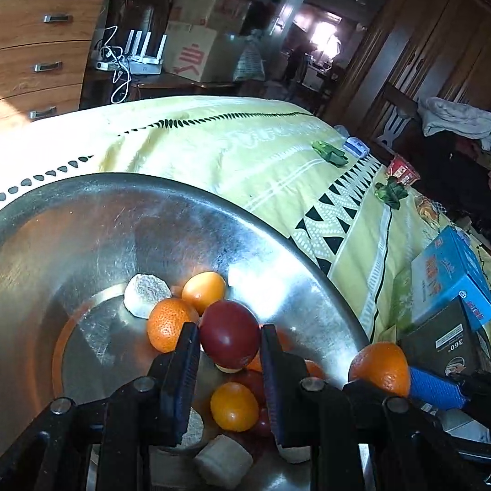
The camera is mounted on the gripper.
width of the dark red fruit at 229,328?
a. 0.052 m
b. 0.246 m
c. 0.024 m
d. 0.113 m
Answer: c
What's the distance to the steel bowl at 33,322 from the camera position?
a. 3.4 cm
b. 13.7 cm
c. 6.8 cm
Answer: b
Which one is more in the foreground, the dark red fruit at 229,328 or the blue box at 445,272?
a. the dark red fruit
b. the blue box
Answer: a
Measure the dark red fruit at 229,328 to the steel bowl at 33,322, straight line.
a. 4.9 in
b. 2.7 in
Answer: a
